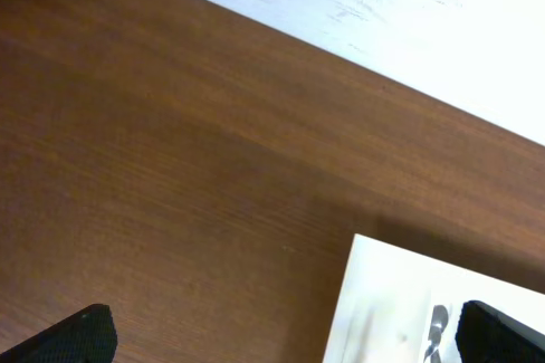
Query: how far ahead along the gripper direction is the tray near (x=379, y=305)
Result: 9.2 in
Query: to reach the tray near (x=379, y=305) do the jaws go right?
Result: Yes
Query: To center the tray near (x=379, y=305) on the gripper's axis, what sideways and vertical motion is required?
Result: 3.9 in right / 8.4 in down
